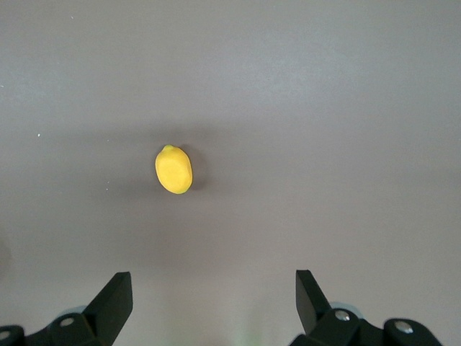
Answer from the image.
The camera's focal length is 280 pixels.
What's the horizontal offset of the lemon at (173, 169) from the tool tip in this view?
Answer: left by 8.7 cm
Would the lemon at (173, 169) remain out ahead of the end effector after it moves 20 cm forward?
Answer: yes
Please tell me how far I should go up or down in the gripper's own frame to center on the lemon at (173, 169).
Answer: up by 3.1 cm
